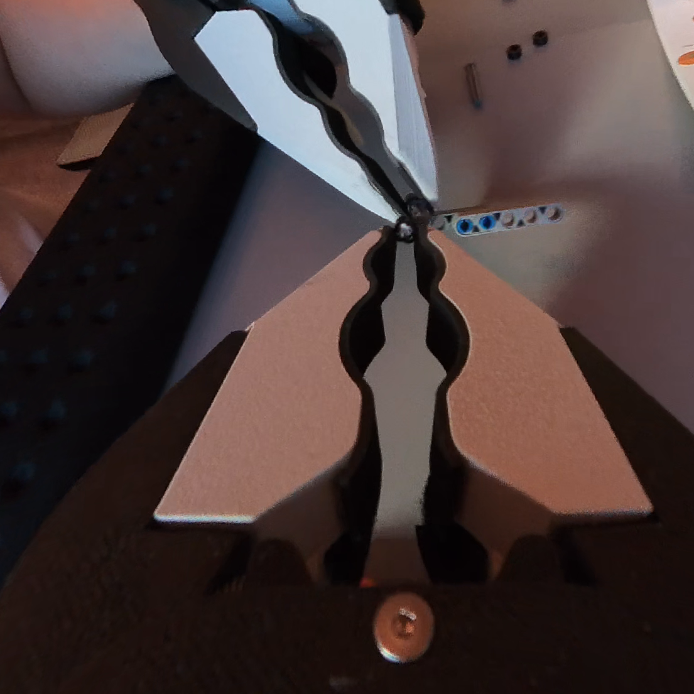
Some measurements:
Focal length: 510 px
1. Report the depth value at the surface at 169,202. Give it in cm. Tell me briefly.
Close to 24.7 cm.
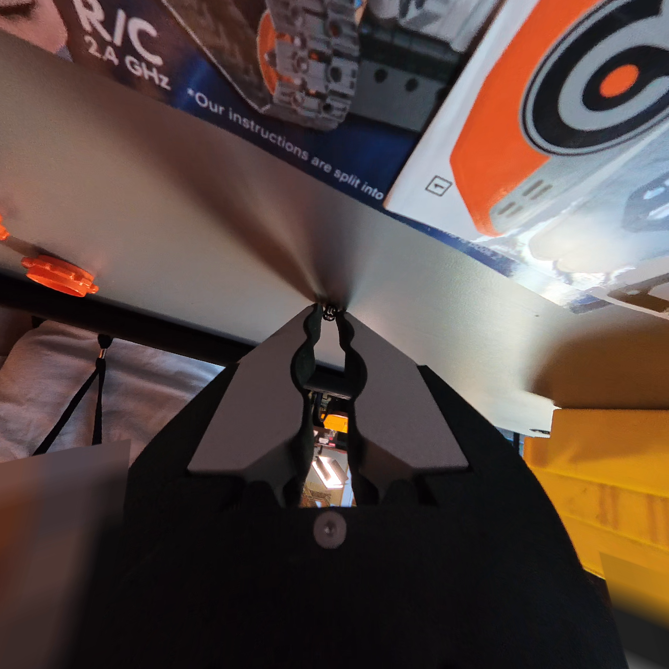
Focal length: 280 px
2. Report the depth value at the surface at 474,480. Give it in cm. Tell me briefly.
Close to 6.2 cm.
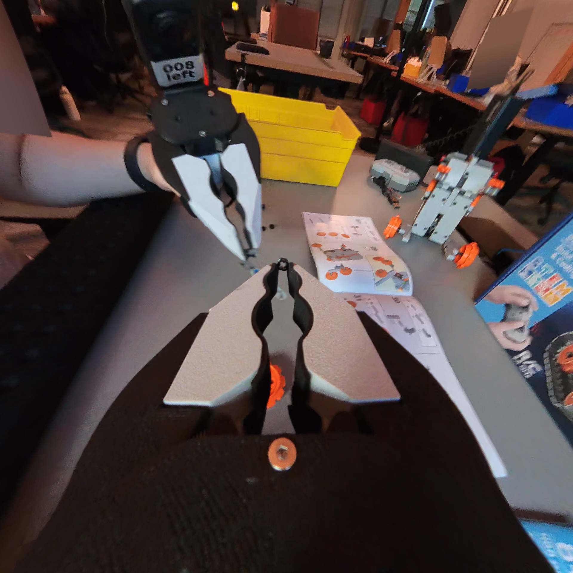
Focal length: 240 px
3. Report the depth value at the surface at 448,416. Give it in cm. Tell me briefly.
Close to 6.0 cm.
